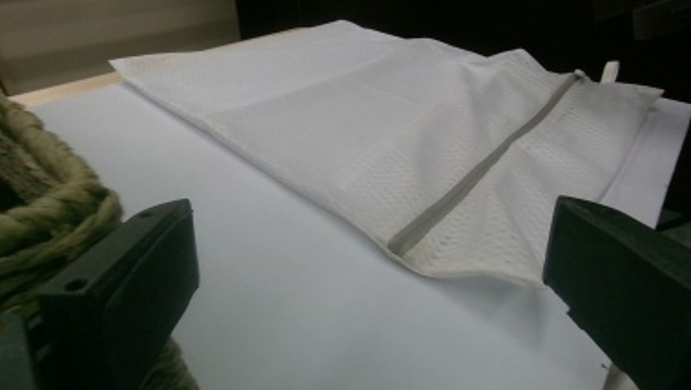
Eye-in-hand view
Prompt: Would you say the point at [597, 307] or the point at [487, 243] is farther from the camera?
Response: The farther one is the point at [487, 243].

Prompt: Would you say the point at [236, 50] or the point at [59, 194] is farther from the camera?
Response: The farther one is the point at [236, 50].

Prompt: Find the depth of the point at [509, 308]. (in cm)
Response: 20.6 centimeters, roughly.

